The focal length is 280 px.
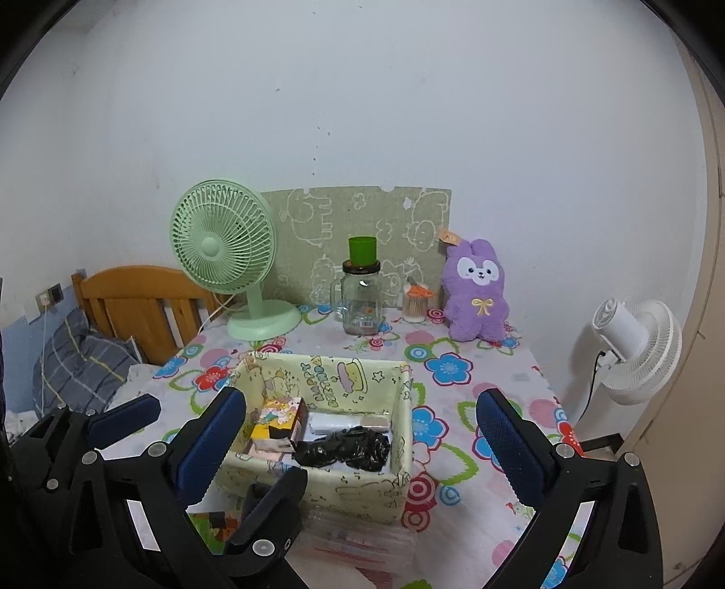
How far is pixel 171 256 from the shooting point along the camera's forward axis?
683 millimetres

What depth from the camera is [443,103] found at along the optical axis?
0.455 m

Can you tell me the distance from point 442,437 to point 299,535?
8.28 inches

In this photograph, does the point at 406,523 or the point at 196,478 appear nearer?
the point at 196,478

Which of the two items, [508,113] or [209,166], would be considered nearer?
[508,113]

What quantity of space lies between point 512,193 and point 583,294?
35.5cm

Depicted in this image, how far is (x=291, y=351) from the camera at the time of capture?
50.9 cm

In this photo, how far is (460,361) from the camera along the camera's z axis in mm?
461

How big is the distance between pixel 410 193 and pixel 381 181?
2.61 inches

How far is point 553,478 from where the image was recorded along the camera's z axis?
0.176ft

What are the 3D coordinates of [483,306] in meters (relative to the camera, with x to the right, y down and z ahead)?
(0.235, -0.007, 0.497)

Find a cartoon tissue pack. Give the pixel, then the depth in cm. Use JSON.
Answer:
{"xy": [278, 419], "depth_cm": 29.8}

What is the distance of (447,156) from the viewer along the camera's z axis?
1.676 ft

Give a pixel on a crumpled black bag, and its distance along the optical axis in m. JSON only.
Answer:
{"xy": [346, 448], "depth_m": 0.264}

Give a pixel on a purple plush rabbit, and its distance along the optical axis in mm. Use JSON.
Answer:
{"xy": [475, 290], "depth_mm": 506}

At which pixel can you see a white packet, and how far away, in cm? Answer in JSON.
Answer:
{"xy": [346, 422], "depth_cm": 31.8}

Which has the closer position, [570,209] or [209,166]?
[570,209]

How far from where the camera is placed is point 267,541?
0.062m

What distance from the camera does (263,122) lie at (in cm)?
51.3

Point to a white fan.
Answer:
(634,349)

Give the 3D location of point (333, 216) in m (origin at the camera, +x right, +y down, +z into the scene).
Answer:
(-0.060, -0.210, 0.602)

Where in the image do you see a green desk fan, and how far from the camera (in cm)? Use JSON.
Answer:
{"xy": [224, 244], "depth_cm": 41.1}

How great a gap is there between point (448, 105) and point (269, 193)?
454 millimetres
